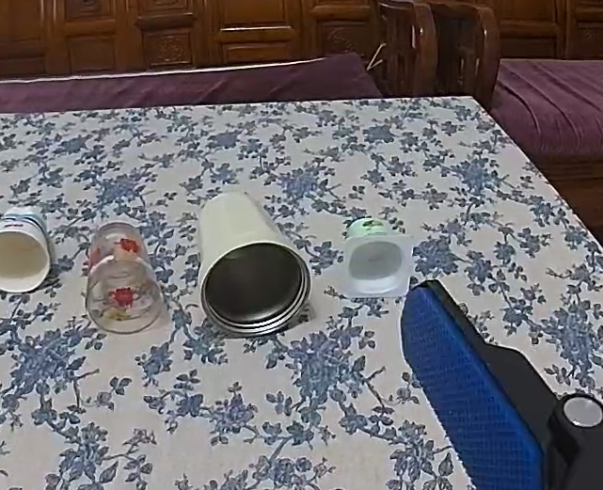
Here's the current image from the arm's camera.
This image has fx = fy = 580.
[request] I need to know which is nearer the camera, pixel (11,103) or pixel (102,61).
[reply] pixel (11,103)
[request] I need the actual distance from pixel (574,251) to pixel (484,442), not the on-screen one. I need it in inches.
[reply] 22.5 in
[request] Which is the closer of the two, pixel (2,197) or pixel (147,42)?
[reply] pixel (2,197)
